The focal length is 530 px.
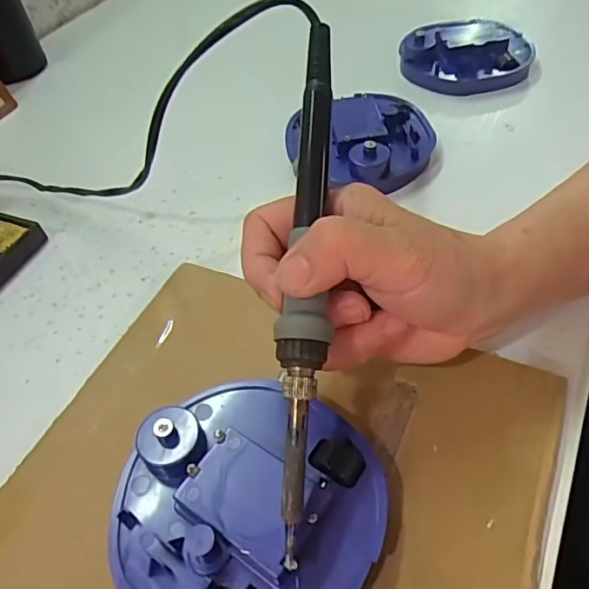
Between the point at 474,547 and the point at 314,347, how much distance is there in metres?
0.11

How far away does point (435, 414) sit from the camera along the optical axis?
25.1 centimetres

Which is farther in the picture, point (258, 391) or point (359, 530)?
point (258, 391)

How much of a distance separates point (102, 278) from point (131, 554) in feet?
0.60

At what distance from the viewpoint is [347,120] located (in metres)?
0.38

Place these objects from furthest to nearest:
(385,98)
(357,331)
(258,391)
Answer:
(385,98)
(258,391)
(357,331)

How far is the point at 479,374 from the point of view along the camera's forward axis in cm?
26.3

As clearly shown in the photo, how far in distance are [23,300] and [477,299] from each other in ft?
0.89

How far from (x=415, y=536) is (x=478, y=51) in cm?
38.7

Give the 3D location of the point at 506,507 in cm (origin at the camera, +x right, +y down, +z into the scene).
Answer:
(9.0, 9.1, 22.3)

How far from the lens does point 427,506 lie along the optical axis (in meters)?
0.23

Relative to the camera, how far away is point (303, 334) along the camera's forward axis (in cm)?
19.4

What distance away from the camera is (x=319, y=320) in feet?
0.65

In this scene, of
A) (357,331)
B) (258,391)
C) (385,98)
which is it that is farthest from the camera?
(385,98)

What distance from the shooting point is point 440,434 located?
0.803 feet

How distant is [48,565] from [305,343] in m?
0.15

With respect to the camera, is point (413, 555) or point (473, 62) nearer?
point (413, 555)

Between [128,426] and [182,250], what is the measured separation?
129 millimetres

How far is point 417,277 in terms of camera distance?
0.643ft

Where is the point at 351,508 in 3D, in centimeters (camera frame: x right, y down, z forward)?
(2.3, 8.7, 21.3)

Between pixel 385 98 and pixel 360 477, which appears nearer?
pixel 360 477

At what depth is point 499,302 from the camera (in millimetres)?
222

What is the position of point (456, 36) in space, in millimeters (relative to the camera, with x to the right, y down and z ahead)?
(141, -225, 458)
